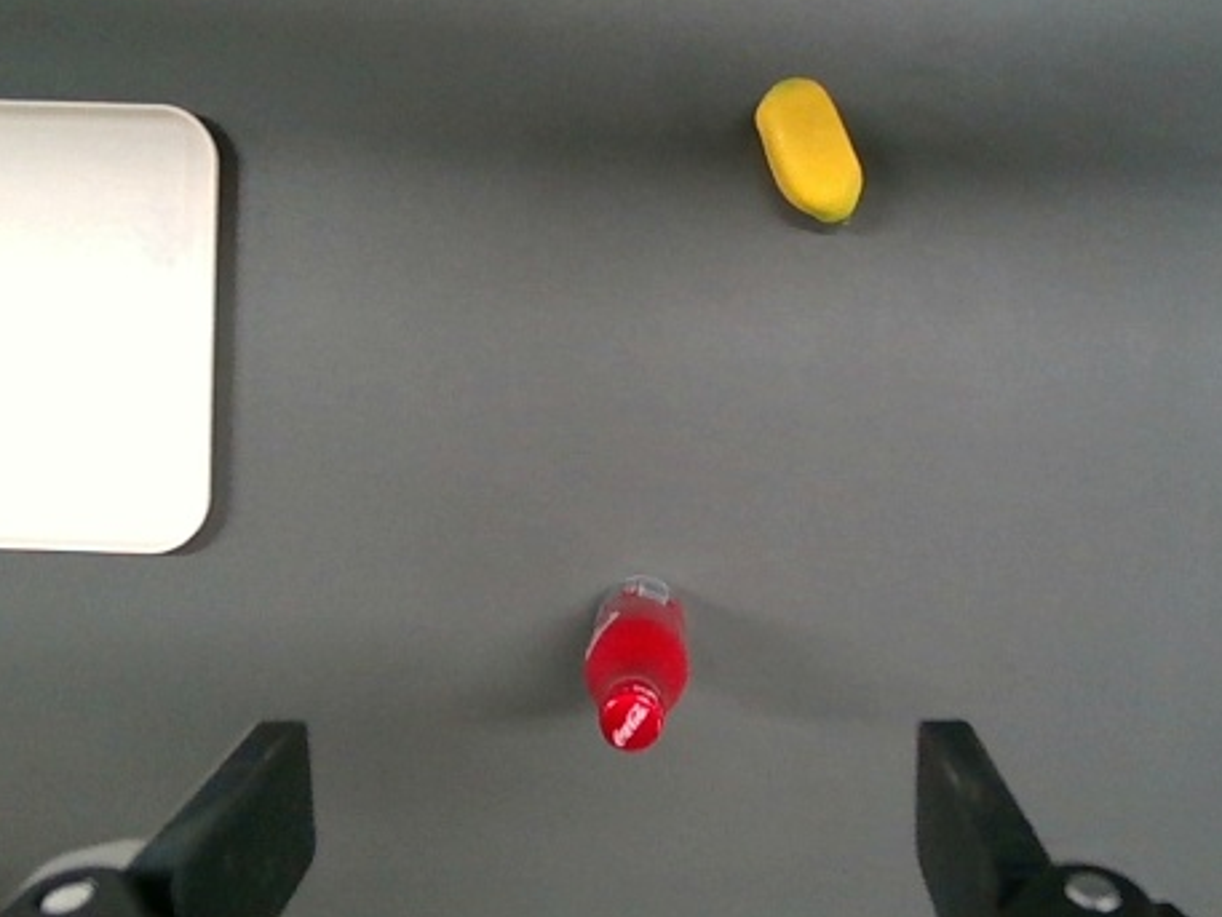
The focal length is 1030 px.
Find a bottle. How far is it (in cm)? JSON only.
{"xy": [635, 659], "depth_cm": 48.0}
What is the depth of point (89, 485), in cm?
61.3
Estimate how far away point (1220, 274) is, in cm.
62.8
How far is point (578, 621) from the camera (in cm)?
62.2
